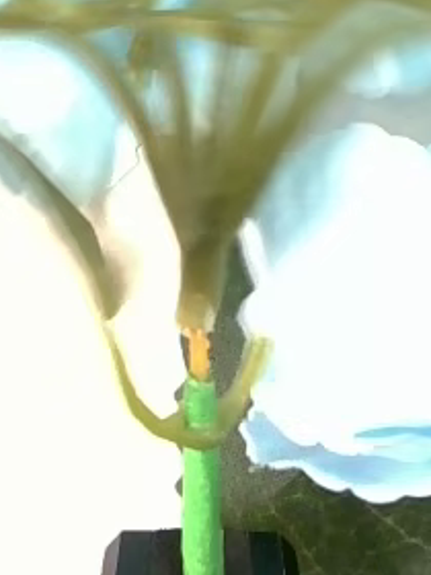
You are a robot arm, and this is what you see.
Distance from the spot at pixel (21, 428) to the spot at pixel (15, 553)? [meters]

0.020 m

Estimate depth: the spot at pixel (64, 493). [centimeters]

13.9 cm

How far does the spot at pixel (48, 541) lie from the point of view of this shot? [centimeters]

14.0 cm

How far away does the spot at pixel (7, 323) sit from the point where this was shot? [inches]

5.6 in

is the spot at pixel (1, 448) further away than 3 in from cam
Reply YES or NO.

YES

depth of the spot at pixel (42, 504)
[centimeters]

14.1 cm

